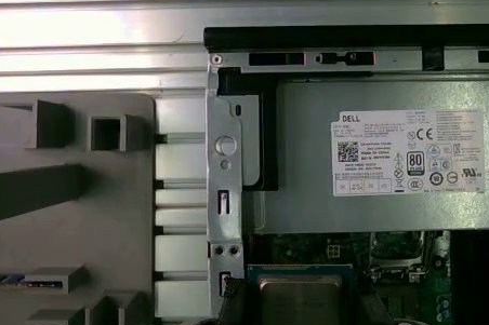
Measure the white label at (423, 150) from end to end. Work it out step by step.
Physical size ≈ 7.6 cm
Edges: (333, 154), (483, 149)
Size in the image = √((483 - 333)² + (154 - 149)²) = 150 px
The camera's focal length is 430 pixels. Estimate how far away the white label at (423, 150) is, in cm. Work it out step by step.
Distance from the camera = focal length · physical size / size in the image = 430 · 7.6 / 150 = 21.8 cm
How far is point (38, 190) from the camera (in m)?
0.30
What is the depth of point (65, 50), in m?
0.38
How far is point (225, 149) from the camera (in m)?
0.20
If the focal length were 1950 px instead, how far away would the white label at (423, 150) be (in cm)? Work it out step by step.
Distance from the camera = focal length · physical size / size in the image = 1950 · 7.6 / 150 = 98.8 cm
